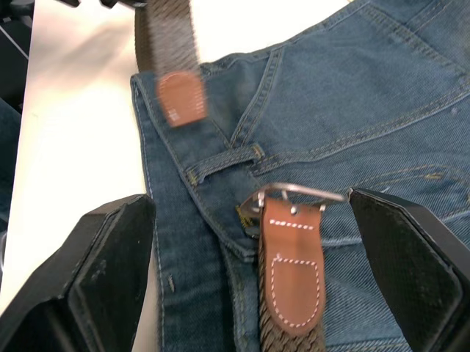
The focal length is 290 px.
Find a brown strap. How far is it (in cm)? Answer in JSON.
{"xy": [291, 254], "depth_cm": 12.2}
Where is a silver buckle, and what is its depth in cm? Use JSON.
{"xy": [252, 207], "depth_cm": 14.3}
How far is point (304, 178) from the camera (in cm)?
19.0
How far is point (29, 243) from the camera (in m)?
0.191
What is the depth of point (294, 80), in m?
0.256
